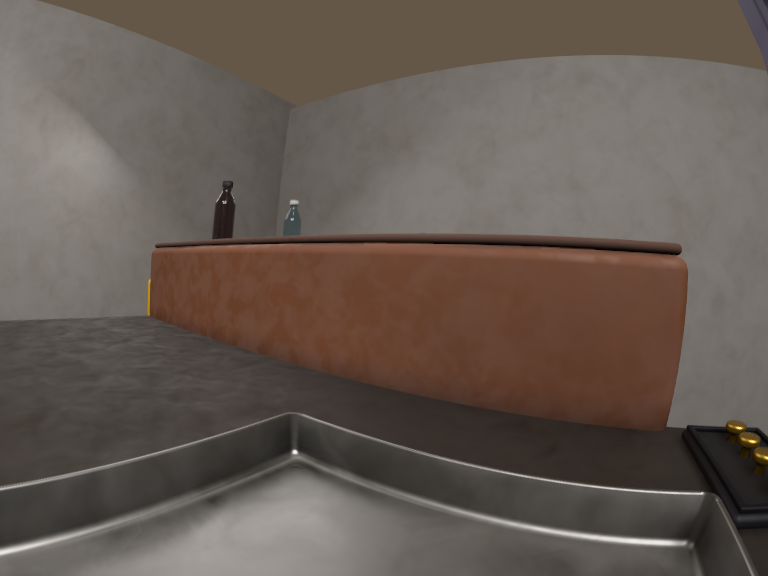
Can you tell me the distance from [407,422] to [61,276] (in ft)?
7.966

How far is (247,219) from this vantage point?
2.984 m

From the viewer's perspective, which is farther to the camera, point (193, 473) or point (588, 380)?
point (588, 380)

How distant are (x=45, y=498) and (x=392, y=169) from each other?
254.1 cm

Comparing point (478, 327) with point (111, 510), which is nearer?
point (111, 510)

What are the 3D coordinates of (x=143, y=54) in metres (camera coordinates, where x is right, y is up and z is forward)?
(-1.795, 1.743, 1.841)

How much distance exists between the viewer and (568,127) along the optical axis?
182.6 cm

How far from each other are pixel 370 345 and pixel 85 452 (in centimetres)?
41.4

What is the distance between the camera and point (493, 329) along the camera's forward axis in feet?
1.471

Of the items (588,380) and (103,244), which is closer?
(588,380)

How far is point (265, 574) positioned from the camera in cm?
14.1

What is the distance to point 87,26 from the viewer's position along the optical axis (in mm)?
1382

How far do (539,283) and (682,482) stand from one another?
288mm

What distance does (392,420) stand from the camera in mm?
403

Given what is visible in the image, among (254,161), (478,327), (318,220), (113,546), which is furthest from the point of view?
(254,161)

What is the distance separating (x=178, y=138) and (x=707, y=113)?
3.658 meters

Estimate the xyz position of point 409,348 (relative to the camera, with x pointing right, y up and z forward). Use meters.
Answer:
(0.037, -0.087, 0.510)

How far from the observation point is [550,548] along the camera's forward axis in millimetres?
165

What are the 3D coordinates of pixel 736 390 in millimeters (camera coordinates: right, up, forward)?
(2032, -591, 1283)

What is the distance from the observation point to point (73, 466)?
0.619ft

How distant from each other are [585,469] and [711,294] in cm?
199.7

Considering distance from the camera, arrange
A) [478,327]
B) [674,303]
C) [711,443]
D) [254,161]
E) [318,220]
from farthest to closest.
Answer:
1. [254,161]
2. [318,220]
3. [478,327]
4. [674,303]
5. [711,443]

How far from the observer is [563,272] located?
402 millimetres
